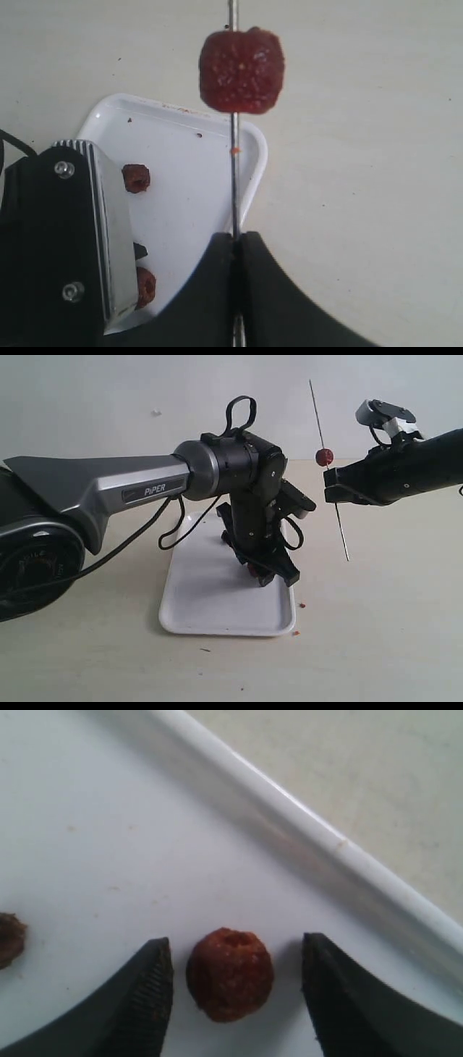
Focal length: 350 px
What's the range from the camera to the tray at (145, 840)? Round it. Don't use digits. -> Twelve centimetres
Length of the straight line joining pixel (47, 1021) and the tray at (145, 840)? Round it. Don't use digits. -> Eight centimetres
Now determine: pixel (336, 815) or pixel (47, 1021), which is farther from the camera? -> Pixel (47, 1021)
